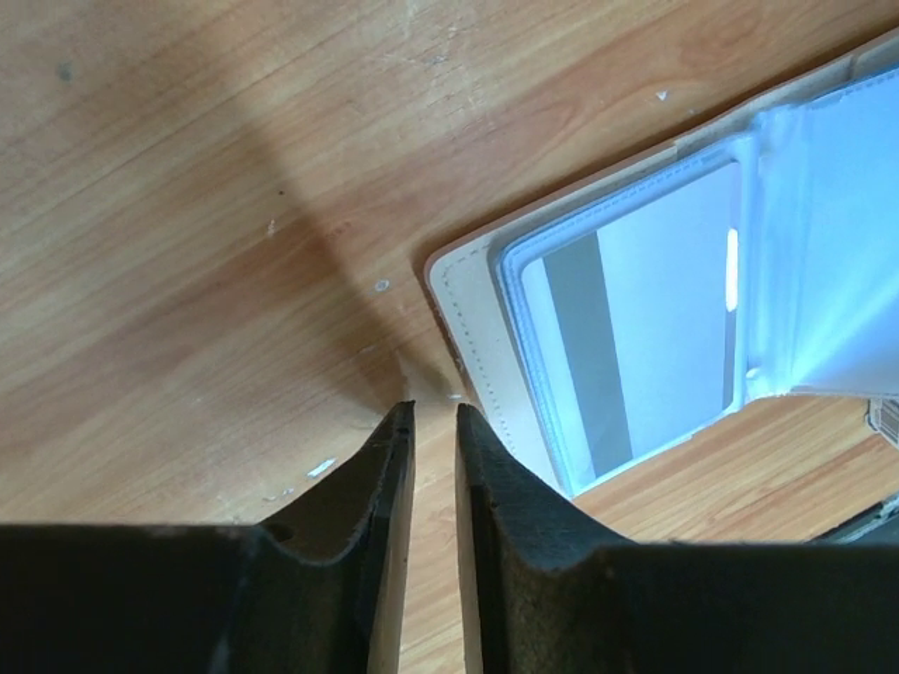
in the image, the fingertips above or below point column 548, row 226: Below
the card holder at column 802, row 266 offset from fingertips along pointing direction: 3.3cm
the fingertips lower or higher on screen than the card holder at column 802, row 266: Lower
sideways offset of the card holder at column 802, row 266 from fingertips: Right: 9.5cm
